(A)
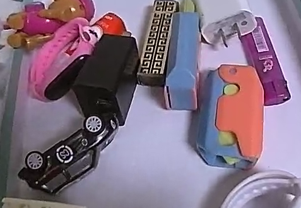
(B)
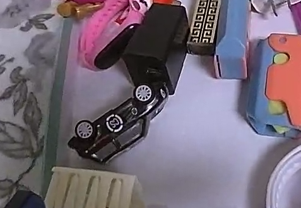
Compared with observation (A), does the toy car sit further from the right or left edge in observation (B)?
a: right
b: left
b
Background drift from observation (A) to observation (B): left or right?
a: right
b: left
a
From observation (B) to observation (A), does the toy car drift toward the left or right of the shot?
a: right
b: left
b
